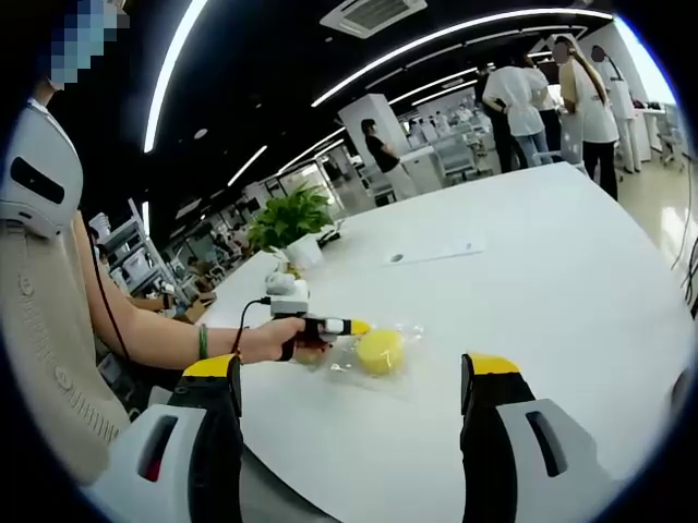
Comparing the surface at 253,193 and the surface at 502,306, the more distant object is the surface at 253,193.
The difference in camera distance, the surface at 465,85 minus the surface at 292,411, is 3.9 meters.
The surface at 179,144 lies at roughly 2.5 meters from the camera.
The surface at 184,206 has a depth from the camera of 4.7 meters.
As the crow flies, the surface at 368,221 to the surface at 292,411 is 1.0 meters.
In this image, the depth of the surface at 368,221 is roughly 1.2 meters.
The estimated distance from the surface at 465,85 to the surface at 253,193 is 6.5 meters.
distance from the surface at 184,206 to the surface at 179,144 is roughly 2.8 meters
